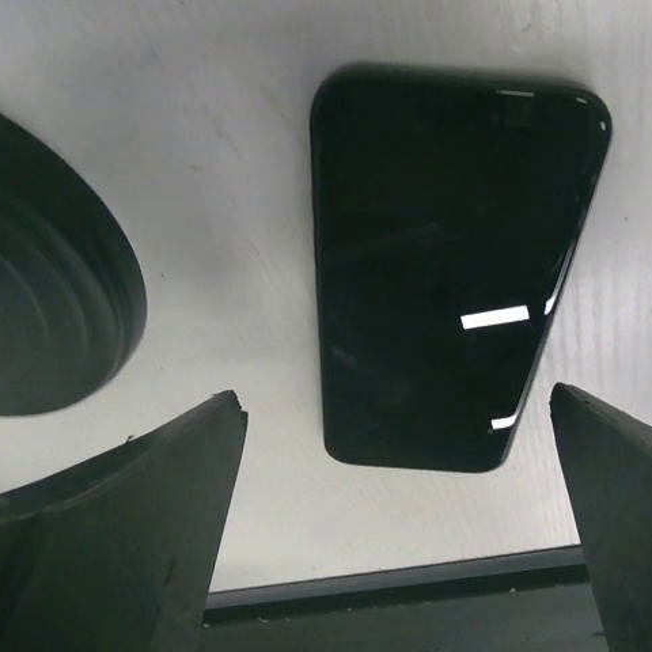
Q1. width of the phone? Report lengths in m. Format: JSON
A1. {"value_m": 0.070}

